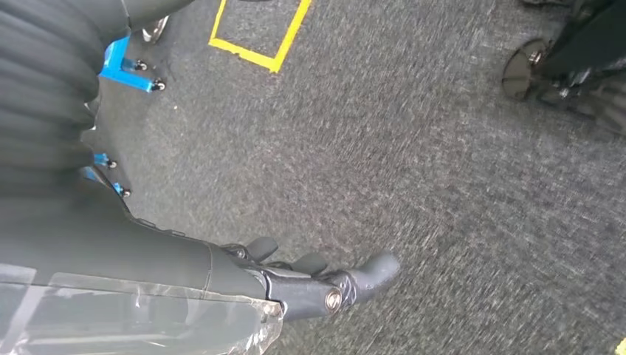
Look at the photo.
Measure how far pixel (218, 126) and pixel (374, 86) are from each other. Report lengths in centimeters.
69.8 centimeters.
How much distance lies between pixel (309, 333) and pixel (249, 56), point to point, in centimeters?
91.4 centimeters.
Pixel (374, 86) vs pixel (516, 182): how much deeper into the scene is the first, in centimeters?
22.1 centimeters.
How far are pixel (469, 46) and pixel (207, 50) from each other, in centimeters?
112.0 centimeters.
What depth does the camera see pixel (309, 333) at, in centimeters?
76.1 centimeters.
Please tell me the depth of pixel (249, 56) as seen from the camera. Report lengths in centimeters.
112.6 centimeters.
